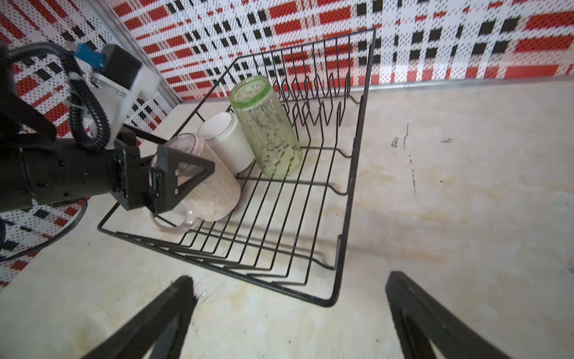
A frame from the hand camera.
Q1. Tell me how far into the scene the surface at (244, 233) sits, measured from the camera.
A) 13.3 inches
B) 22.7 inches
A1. A) 13.3 inches

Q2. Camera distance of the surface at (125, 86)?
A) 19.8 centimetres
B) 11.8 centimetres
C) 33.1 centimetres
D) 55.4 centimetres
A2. A) 19.8 centimetres

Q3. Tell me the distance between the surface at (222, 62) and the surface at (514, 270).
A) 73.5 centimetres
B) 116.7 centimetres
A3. A) 73.5 centimetres

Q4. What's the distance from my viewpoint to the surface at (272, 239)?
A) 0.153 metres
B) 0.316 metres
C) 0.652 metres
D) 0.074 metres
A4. B) 0.316 metres

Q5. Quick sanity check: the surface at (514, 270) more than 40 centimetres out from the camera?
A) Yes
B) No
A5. B) No

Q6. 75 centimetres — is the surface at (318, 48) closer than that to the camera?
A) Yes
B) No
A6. A) Yes

